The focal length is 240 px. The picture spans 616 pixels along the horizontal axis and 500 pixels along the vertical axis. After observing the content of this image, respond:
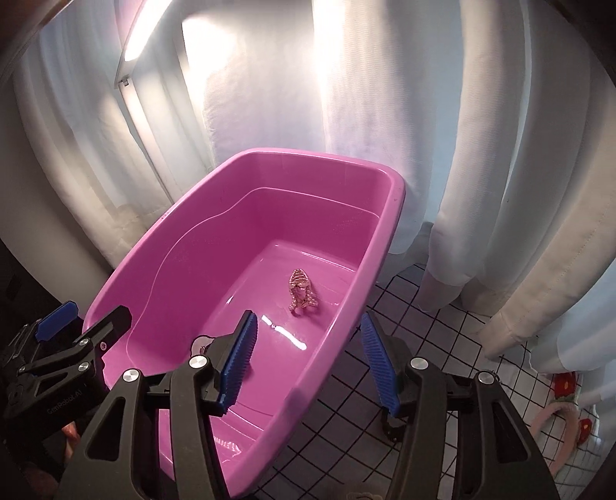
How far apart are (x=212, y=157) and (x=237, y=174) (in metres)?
0.069

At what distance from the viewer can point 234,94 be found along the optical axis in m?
0.258

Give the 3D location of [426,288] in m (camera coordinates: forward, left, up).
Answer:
(0.309, -0.168, -0.038)

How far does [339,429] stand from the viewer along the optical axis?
0.248 m

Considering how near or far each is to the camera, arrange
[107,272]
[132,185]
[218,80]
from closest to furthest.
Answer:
[218,80]
[132,185]
[107,272]

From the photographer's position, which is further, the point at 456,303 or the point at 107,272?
the point at 107,272

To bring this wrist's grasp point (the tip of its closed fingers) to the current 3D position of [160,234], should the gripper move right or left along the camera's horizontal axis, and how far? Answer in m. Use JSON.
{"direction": "left", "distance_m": 0.181}

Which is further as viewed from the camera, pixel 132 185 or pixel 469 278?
pixel 132 185

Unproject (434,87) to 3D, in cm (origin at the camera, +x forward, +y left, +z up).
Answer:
(14.1, -10.8, 15.0)

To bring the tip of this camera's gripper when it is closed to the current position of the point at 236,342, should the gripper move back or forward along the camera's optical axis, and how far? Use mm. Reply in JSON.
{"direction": "back", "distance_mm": 40}

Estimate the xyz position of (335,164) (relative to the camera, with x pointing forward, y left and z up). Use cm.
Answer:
(27.4, -3.3, 12.0)

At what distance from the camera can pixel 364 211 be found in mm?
299

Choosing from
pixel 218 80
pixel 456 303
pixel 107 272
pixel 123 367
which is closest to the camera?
pixel 123 367

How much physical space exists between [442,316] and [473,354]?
82 mm

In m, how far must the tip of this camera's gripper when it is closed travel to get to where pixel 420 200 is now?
0.201

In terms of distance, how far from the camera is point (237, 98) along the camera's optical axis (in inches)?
10.43

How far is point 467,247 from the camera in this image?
0.230 meters

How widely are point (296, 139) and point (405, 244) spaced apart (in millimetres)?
232

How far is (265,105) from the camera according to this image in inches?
11.33

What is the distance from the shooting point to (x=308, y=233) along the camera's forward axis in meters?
0.389

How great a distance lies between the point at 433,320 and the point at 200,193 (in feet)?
1.249

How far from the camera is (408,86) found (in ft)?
0.482

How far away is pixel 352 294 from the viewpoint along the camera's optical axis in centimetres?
15.9

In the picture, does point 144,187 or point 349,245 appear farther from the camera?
point 144,187

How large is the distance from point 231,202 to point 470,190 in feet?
1.019

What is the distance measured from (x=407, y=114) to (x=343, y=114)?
85mm

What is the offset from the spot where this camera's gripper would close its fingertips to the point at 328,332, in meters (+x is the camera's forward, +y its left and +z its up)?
(0.016, -0.011, -0.008)
